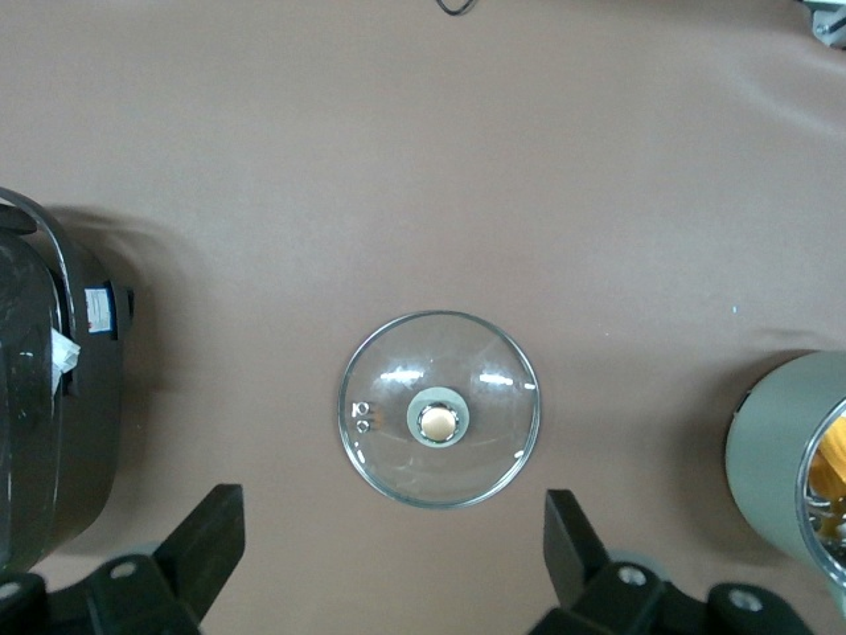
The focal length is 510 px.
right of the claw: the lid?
Yes
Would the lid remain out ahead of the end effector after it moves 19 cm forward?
Yes
